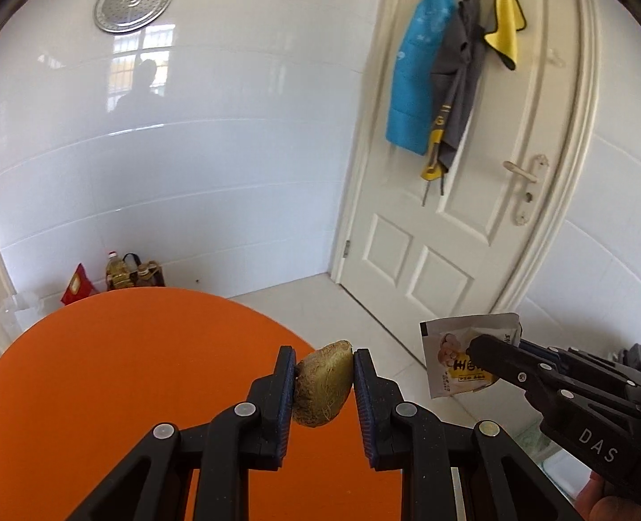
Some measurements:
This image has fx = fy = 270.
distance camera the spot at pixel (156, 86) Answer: Approx. 0.625 meters
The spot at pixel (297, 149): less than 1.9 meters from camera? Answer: Yes
